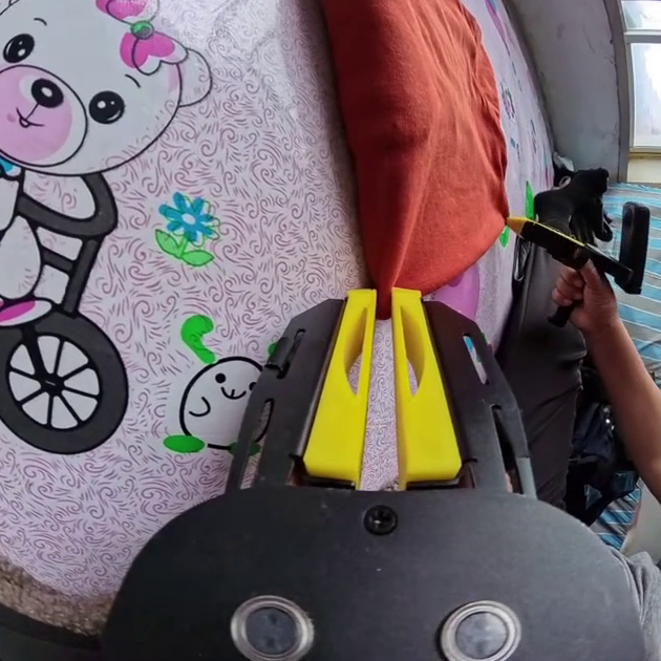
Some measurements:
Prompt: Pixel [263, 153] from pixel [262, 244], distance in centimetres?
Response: Looks like 4.3 cm.

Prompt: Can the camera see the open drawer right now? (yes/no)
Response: No

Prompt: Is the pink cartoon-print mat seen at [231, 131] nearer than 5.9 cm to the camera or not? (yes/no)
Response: No

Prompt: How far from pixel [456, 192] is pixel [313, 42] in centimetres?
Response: Roughly 16.4 cm.

